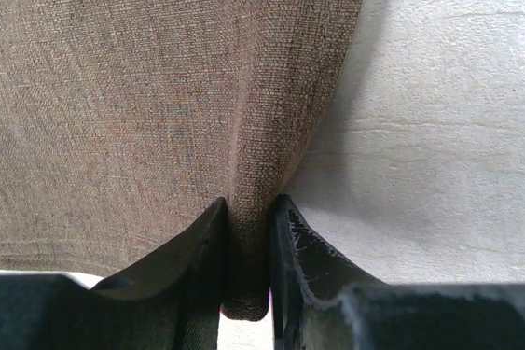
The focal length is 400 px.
Horizontally speaking, is the cloth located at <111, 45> right of the tool tip?
no

how much further does the gripper need to advance to be level with the cloth
Reply in plain English.
Roughly 4.7 centimetres.

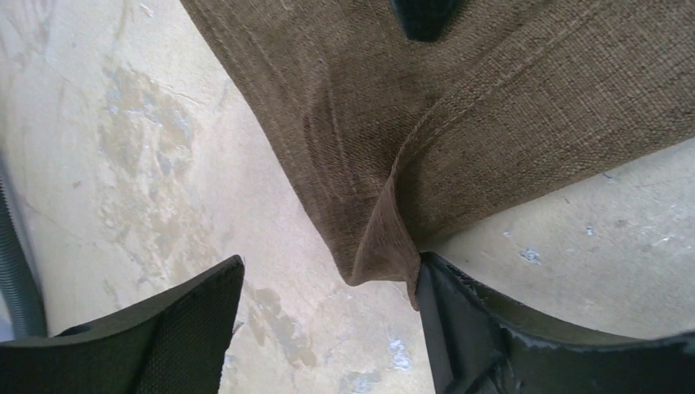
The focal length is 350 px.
Horizontally speaking, is the brown woven cloth napkin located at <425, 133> right of the tool tip?
yes

how much further does the gripper need to advance to be level with the brown woven cloth napkin
Reply in plain English.
Roughly 2.1 centimetres.

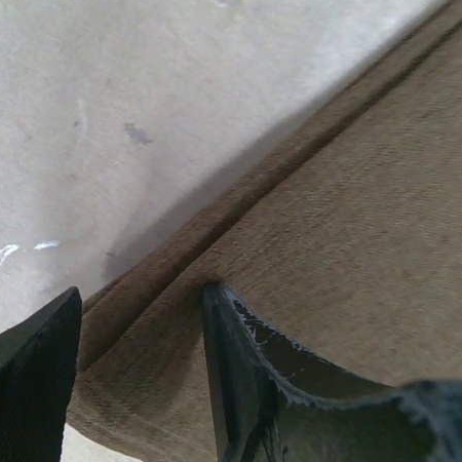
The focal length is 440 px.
Horizontally speaking, is the cloth located at <402, 238> right of the tool tip?
yes

how much further does the gripper need to advance to be level with the cloth located at <402, 238>
Reply in plain English.
Roughly 2.8 centimetres.

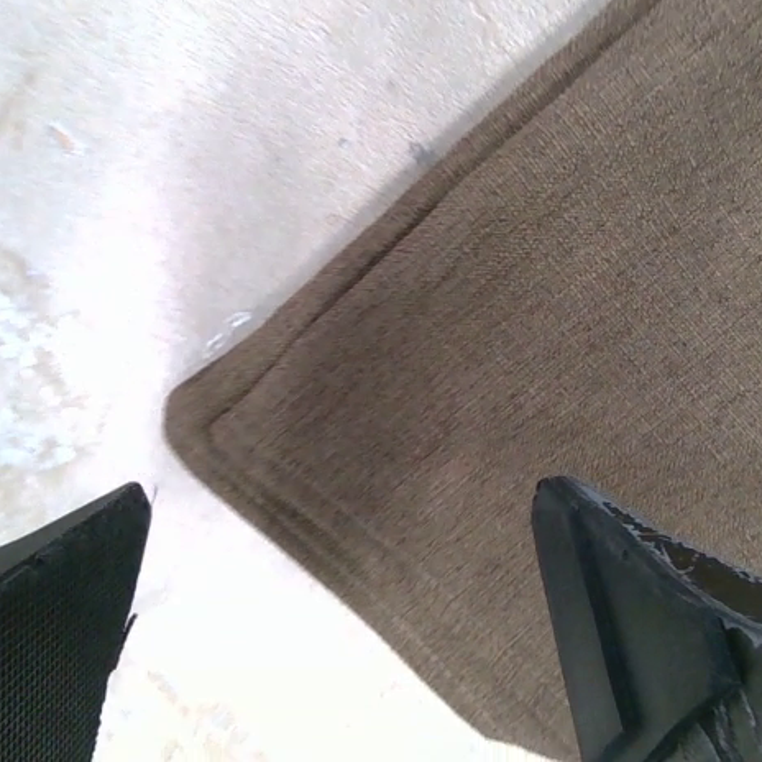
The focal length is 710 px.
Horizontally speaking, is the cloth located at <708, 294> right of the tool tip?
yes

how much further does the gripper need to advance to be level with the cloth located at <708, 294>
Reply in plain English.
Roughly 5.9 centimetres.

